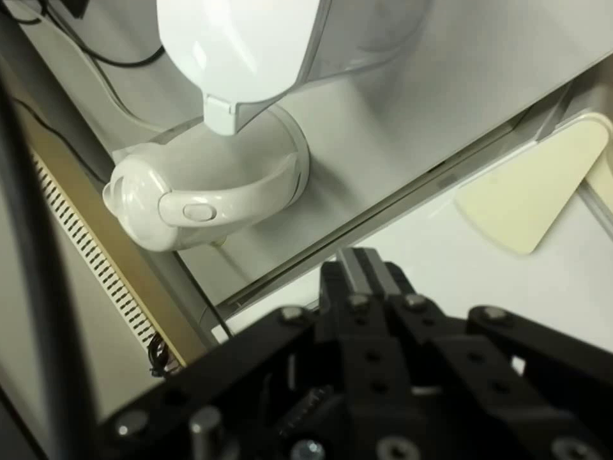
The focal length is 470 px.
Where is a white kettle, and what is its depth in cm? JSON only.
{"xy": [221, 185], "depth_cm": 50.3}
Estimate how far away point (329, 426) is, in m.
0.087
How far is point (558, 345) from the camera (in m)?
0.110
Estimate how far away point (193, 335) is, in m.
0.765
